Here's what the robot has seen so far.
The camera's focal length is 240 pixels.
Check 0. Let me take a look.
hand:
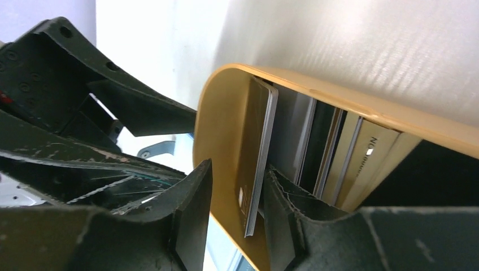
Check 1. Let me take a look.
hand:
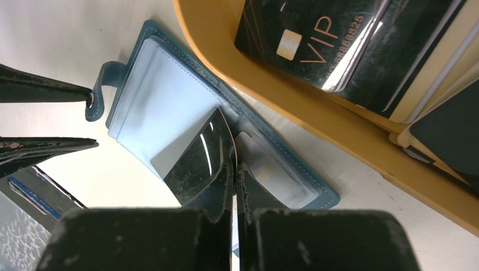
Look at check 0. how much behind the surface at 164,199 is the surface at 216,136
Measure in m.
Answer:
About 0.085 metres
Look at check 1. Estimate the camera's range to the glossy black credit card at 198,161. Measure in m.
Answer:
About 0.166 metres
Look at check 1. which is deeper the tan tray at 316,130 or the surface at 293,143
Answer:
The surface at 293,143
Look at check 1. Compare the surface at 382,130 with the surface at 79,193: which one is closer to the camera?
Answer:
The surface at 382,130
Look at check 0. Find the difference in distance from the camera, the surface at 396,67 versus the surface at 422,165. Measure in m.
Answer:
About 0.020 metres
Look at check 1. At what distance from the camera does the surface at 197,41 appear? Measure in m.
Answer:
About 0.097 metres
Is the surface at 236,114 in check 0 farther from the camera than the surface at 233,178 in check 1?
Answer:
Yes
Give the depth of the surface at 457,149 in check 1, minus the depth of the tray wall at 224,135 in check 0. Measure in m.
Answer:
-0.078 metres
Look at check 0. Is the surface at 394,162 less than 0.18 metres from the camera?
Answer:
Yes
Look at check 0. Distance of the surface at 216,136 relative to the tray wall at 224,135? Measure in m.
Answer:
About 0.005 metres
